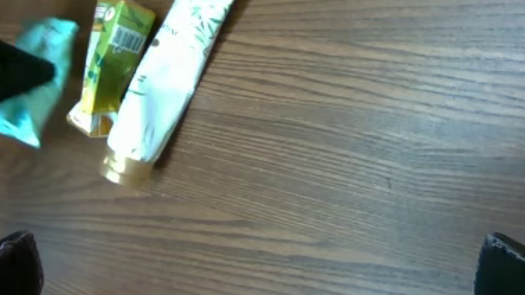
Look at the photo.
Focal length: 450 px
Input: If the photo were rotated 180 degrees, would the teal packet at pixel <17, 116> be to the left or right of the green packet at pixel <125, 21>?
Output: right
Input: To carry something from the teal packet at pixel <17, 116> over to the green packet at pixel <125, 21>, which direction in the camera image does the arm travel, right or left?
Output: right
Input: If the robot must leave behind whichever item appears nearer the top of the photo, which of the teal packet at pixel <17, 116> or the green packet at pixel <125, 21> does it take?
Output: the teal packet
